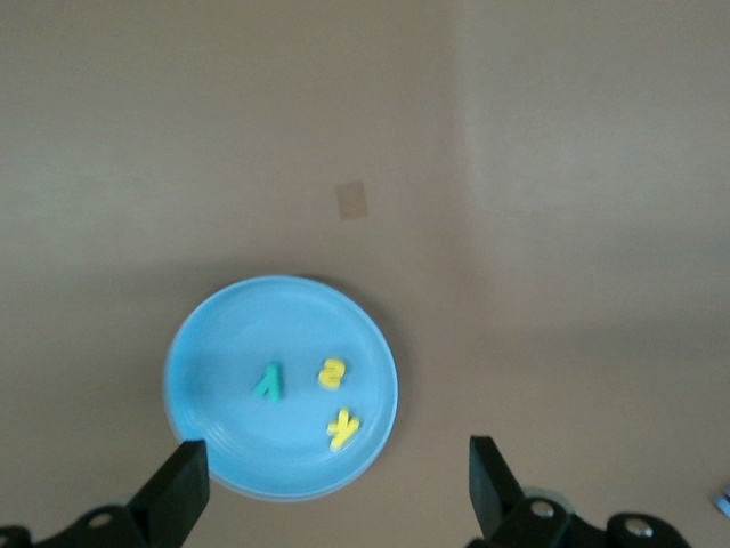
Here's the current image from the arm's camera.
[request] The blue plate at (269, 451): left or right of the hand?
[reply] left
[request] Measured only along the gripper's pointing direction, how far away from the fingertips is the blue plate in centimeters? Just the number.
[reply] 22.8
